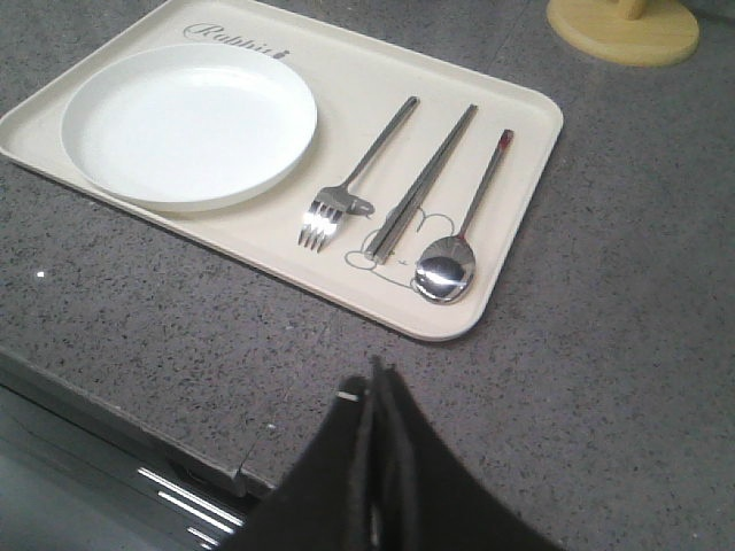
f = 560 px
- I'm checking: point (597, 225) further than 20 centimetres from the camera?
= Yes.
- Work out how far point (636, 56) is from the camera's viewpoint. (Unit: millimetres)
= 533
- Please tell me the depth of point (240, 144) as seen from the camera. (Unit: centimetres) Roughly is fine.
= 43
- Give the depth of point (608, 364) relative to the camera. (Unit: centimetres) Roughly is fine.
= 34
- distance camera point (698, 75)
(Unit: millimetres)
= 532
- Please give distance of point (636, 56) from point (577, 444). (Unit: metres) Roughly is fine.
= 0.39
